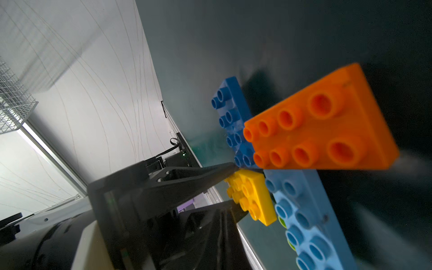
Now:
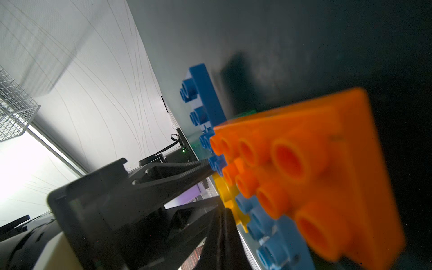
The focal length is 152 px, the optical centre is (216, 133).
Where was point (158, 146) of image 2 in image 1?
[153, 150]
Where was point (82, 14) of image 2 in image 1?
[92, 17]
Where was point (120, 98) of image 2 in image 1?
[120, 100]
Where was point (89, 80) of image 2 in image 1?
[91, 81]
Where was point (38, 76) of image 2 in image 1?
[39, 72]
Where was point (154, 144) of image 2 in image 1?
[149, 148]
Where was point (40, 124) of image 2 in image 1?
[34, 122]
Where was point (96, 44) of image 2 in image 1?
[102, 46]
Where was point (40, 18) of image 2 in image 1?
[50, 17]
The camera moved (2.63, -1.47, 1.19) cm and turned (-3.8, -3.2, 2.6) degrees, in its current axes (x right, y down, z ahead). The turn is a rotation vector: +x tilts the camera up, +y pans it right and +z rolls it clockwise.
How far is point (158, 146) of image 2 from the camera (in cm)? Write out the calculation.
Same point in image 1: (153, 150)
Lens distortion: small
Without the rotation = (153, 150) rotated by (3.8, 3.2, -2.6) degrees = (164, 142)
Shift in x = 164 - 158 = 6 px, too small to triangulate
Depth by eye ≈ 78.4 cm
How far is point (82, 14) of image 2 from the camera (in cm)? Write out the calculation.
Same point in image 1: (92, 17)
Lens distortion: small, but non-square pixels can throw off triangulation
Depth by eye ≈ 41.6 cm
